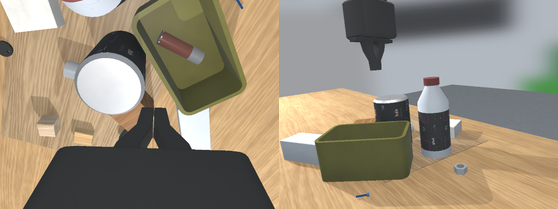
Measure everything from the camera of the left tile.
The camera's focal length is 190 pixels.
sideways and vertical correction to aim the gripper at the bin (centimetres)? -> 6.2 right, 2.3 up
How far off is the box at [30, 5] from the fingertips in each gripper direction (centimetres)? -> 15.3 left, 6.0 up, 13.8 forward
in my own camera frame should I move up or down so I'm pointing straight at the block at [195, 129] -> down
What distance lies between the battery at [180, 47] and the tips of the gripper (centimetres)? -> 15.3
